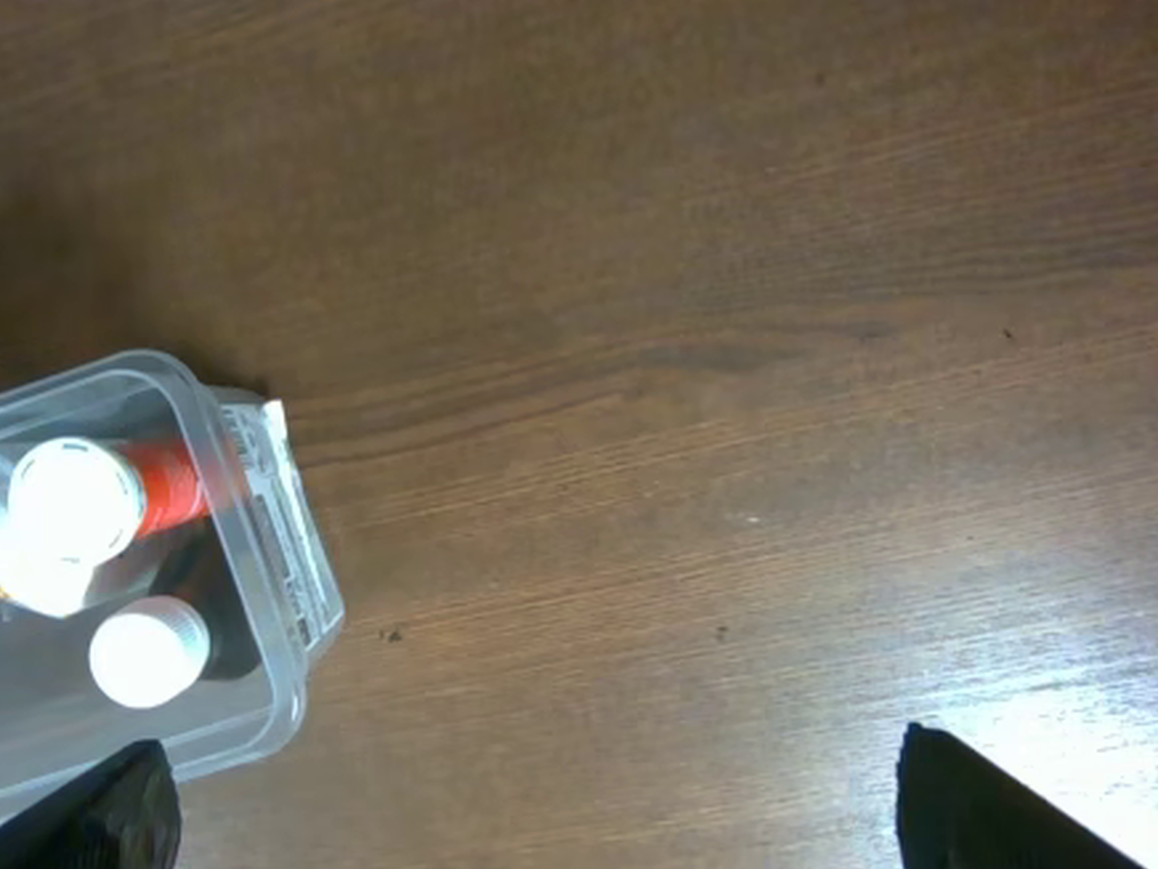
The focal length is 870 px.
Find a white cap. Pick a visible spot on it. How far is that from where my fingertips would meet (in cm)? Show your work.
Where the fingertips would meet: at (500, 789), depth ≈ 9.5 cm
White cap: at (152, 636), depth ≈ 25.2 cm
Ahead = object depth − fingertip depth = 25.2 − 9.5 = 15.7 cm
Right of the fingertips ≈ -10.2 cm
Down from the fingertips ≈ 1.3 cm
Total distance = √(ahead² + right² + down²) = √(15.7² + (-10.2)² + 1.3²) = 18.8 cm
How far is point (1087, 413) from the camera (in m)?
0.328
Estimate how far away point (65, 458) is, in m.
0.220
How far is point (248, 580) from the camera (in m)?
0.266
